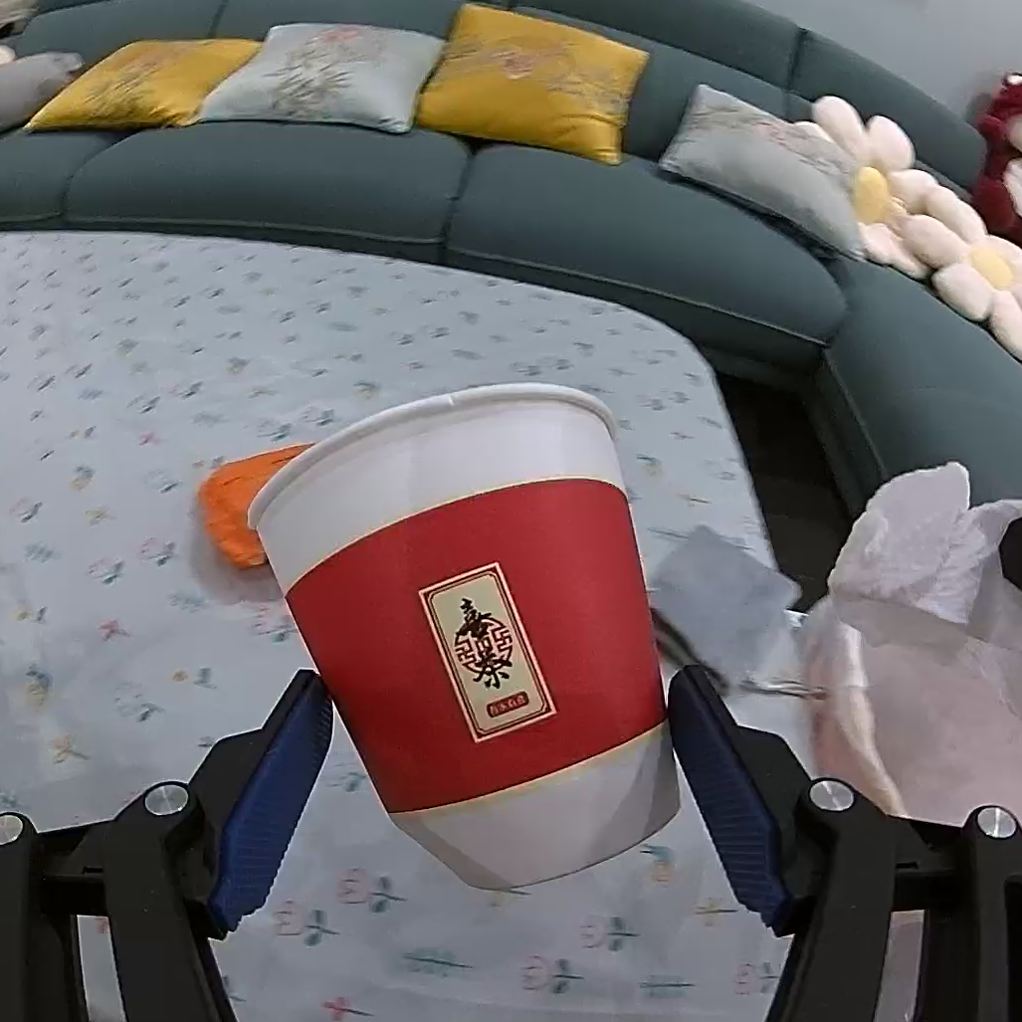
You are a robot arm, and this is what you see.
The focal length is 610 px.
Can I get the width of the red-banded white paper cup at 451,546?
~63 mm
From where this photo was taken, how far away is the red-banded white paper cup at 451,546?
~101 mm
